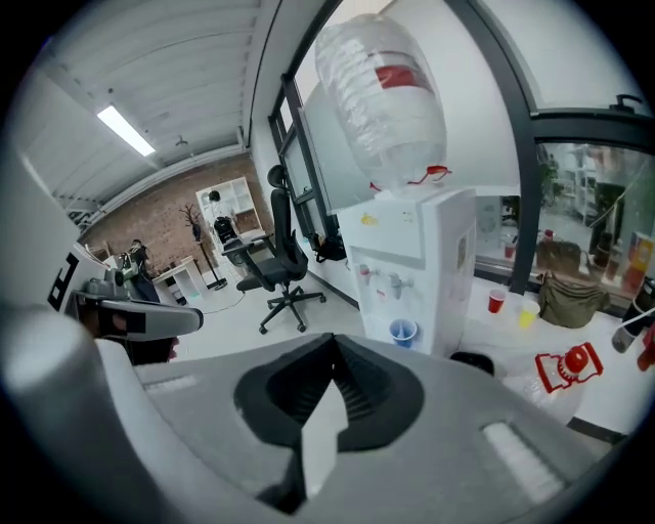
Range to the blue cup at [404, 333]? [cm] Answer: 38.1cm.
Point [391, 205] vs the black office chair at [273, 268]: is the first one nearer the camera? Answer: Yes.
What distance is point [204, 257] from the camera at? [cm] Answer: 266.7cm.
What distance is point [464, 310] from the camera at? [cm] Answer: 41.5cm.
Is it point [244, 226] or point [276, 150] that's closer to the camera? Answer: Point [276, 150].
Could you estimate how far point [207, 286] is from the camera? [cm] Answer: 276.5cm.
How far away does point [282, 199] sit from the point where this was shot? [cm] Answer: 100.5cm.
